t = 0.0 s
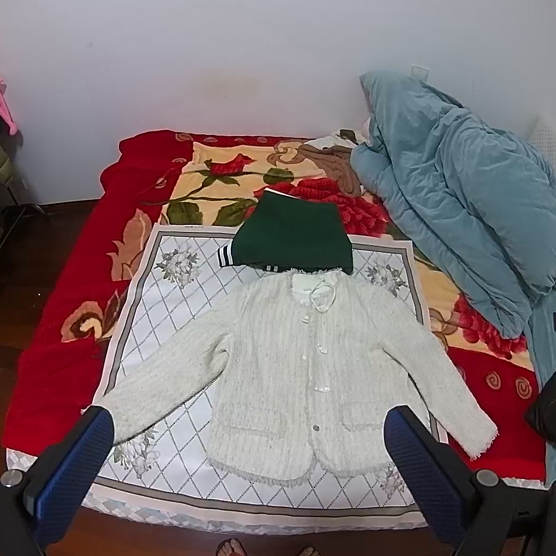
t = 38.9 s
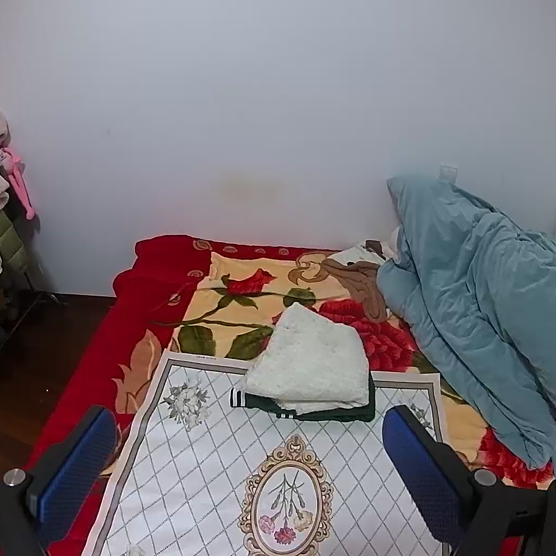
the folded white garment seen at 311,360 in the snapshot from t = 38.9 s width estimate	24.9 cm.
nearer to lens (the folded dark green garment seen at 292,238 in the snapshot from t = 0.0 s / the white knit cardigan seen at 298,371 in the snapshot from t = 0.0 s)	The white knit cardigan.
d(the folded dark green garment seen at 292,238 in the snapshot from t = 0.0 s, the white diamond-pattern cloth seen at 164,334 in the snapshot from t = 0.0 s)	39.3 cm.
